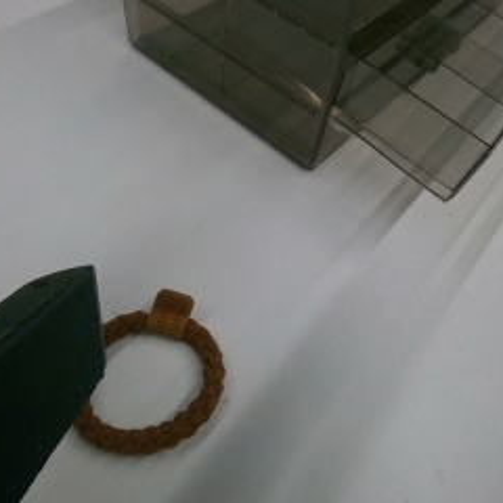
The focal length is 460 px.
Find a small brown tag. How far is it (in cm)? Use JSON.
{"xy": [172, 304], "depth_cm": 17.0}
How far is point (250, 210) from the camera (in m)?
0.213
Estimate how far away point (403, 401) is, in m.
0.180
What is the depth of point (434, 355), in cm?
19.2
